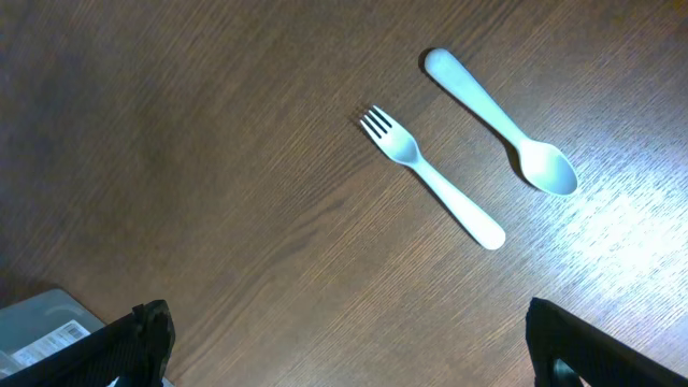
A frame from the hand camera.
1. how far sideways is the spoon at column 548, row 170 from the tool tip
No need to be exact.
17 centimetres right
2. how far left-right is the white plastic fork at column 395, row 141 relative to the hand
No need to be exact.
4 centimetres right
3. Along the tool's pointing axis, how far past the tip is the white plastic fork? No need to be exact.
21 centimetres
